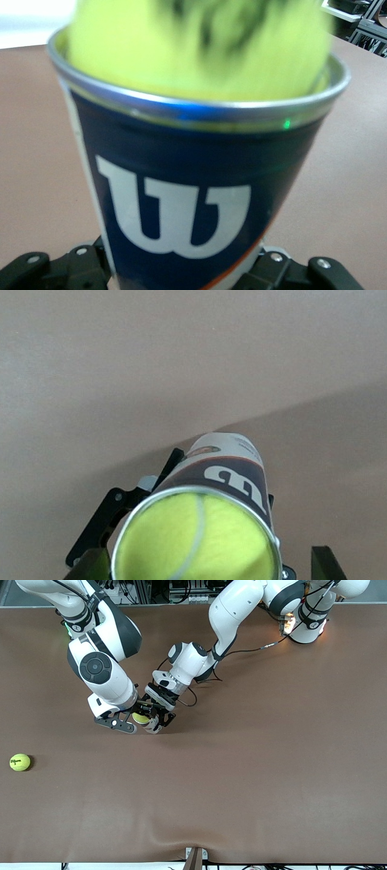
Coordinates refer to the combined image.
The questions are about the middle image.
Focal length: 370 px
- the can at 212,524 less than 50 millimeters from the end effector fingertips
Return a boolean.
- true
